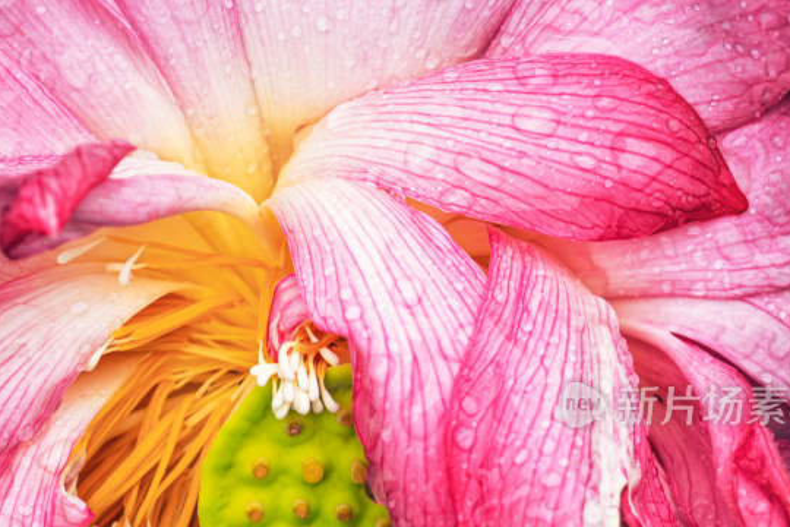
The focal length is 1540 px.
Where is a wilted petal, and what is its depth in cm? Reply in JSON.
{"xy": [533, 147], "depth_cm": 18.9}
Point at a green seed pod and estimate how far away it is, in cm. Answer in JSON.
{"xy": [296, 504], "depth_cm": 22.9}
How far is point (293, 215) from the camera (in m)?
0.198
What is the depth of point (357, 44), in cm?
20.5
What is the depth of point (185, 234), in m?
0.222
